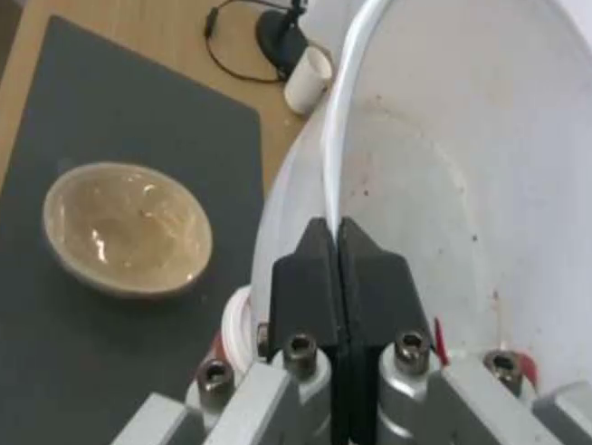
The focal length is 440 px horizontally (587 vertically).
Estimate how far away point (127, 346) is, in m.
0.574
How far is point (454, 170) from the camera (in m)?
0.255
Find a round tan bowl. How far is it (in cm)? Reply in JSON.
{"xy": [125, 227], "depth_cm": 62.4}
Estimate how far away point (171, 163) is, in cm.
73.4
